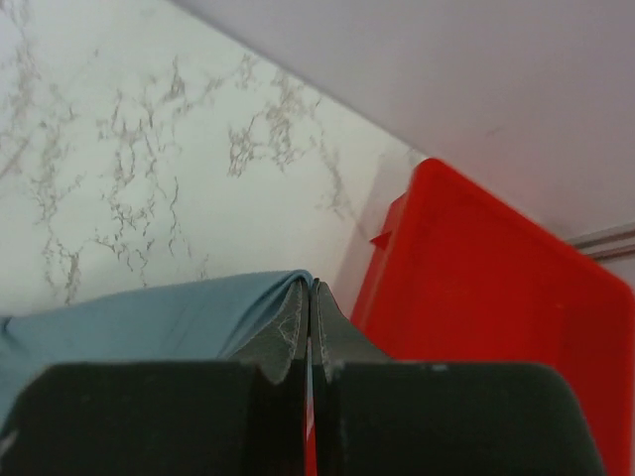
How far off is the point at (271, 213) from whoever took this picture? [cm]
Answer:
36.1
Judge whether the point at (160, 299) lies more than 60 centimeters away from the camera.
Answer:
no
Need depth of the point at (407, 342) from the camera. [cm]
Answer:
37.3
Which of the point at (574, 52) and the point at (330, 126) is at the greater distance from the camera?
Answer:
point at (330, 126)
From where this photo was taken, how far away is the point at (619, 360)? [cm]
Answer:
38.5
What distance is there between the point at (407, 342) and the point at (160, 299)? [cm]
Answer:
23.1
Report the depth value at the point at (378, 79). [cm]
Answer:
38.1
